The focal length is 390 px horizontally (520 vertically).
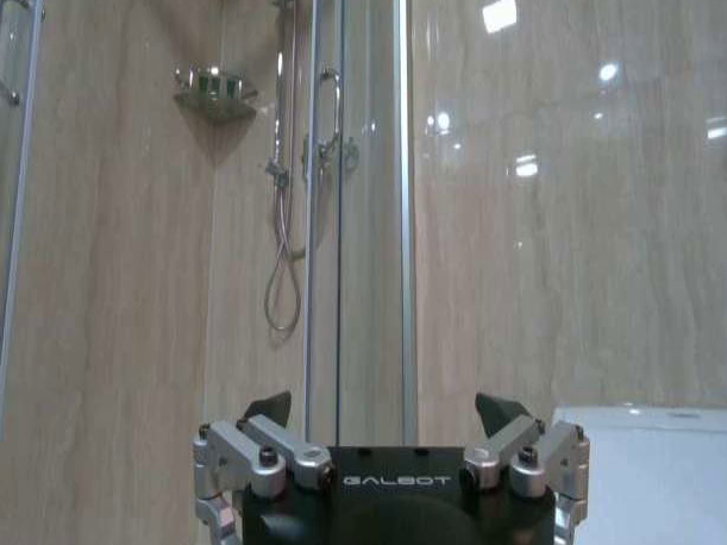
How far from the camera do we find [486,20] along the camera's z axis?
1.127 m

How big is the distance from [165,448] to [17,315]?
0.542 meters

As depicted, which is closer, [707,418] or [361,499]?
[361,499]

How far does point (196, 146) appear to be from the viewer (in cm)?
149.4

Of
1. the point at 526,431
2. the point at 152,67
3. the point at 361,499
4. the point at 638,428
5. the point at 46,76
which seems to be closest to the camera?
the point at 361,499

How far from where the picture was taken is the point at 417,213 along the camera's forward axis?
115.2cm

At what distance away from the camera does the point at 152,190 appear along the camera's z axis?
1326mm

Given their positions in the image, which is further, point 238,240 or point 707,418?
point 238,240

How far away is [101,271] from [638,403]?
1.445m

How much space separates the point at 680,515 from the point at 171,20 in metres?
1.730

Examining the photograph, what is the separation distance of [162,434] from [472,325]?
106.0 centimetres

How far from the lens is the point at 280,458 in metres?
0.135

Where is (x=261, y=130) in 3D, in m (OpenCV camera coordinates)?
(-0.392, -0.407, 1.482)

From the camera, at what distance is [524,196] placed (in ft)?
3.329

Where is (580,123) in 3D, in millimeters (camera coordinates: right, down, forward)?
(546, -282, 974)

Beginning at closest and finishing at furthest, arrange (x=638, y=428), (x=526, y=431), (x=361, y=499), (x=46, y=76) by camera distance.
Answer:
(x=361, y=499), (x=526, y=431), (x=638, y=428), (x=46, y=76)

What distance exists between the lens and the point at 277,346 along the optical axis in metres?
1.304

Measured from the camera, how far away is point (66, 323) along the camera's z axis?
1071 millimetres

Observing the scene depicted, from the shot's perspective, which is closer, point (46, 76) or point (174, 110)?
point (46, 76)

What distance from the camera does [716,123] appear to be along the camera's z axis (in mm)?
844

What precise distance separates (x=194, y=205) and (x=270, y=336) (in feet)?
1.640

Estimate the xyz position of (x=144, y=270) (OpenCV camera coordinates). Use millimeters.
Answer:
(-731, -4, 1287)

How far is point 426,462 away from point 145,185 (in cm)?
141.7
